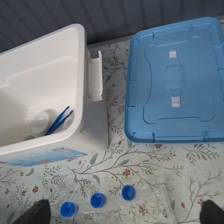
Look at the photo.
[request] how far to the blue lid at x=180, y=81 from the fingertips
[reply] 0.35 metres.
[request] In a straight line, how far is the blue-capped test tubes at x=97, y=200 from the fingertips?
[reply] 0.10 metres.
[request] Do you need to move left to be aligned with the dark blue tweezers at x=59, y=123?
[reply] Yes.
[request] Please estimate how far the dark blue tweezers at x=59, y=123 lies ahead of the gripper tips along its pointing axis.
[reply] 0.33 metres.
